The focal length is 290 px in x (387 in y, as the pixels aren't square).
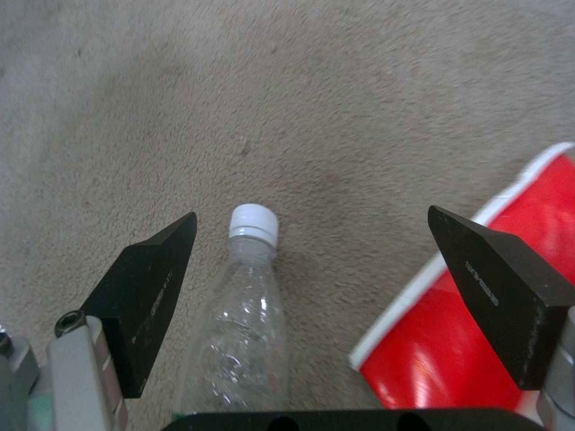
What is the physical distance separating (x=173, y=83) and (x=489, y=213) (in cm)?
31.3

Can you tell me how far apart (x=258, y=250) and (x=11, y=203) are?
0.983ft

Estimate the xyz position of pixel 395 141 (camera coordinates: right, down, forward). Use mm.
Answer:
(89, -46, 241)

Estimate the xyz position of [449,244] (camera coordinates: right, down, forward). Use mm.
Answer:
(66, 9, 117)

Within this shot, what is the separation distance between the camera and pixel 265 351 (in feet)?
0.657

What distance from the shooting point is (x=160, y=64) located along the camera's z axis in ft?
1.121

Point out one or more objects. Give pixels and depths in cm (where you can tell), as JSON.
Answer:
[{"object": "shiny red wrapper", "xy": [481, 334]}, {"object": "bottle", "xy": [243, 334], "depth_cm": 20.4}]

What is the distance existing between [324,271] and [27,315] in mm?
266

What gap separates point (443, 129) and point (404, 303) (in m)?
0.120

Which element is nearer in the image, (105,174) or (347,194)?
(347,194)

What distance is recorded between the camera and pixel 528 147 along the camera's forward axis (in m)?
0.215

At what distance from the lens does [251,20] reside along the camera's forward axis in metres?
0.334

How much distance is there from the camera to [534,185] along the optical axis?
0.200 metres

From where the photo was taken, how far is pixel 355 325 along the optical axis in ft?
0.664

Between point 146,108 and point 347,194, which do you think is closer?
point 347,194

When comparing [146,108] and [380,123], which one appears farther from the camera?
[146,108]

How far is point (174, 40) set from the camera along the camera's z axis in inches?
13.87

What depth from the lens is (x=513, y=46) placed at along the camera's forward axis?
24.9cm
